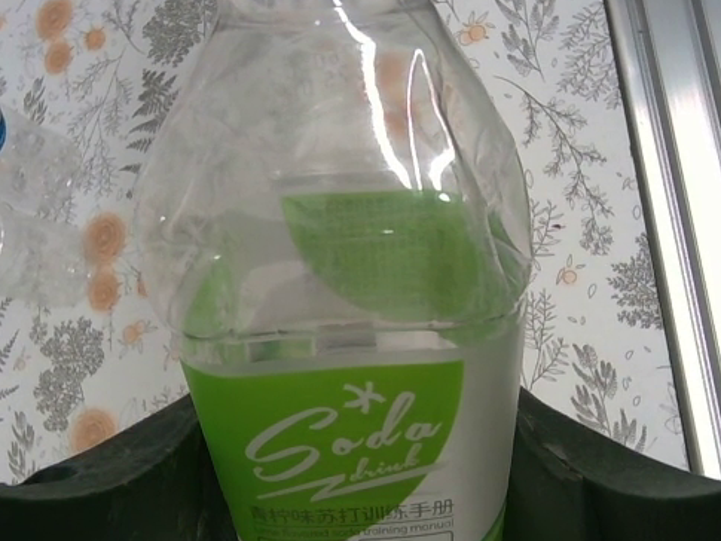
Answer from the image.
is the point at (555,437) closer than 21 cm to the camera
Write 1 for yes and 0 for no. 1
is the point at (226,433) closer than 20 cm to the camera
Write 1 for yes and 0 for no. 1
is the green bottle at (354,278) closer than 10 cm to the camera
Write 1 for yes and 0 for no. 1
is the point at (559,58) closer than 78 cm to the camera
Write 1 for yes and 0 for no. 1
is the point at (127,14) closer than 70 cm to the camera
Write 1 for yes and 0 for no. 1
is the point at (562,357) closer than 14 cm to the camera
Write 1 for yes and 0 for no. 0
